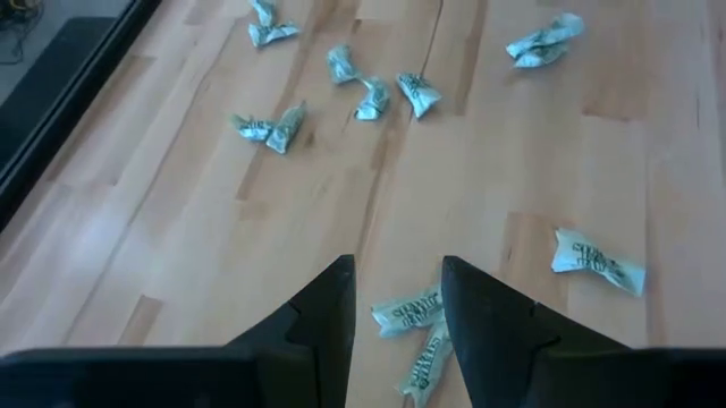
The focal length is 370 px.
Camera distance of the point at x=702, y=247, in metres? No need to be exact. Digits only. 0.23
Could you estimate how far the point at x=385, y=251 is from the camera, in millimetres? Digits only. 268
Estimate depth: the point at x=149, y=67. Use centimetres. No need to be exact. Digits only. 41
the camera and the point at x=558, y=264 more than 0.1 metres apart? yes
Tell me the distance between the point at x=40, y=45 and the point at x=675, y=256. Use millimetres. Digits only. 2863
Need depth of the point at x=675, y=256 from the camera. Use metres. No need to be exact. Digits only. 0.23
